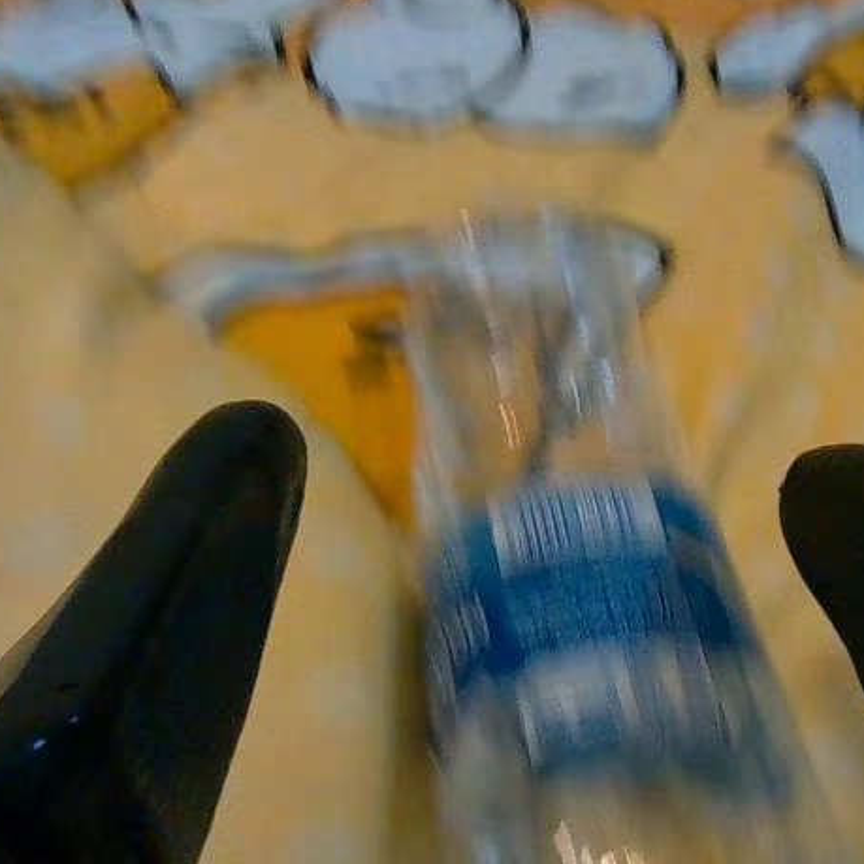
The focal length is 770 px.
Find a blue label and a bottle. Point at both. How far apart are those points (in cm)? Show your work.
Blue label: pixel (580, 601), depth ≈ 12.3 cm
Bottle: pixel (612, 727), depth ≈ 11.0 cm
Gap across the image ≈ 1.5 cm
Depth gap = 12.3 − 11.0 = 1.3 cm
Straight-line distance = √(gap across the image² + depth gap²) = √(1.5² + 1.3²) = 2.0 cm
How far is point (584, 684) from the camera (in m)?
0.111
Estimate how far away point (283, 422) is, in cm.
9.8
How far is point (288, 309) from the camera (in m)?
0.227
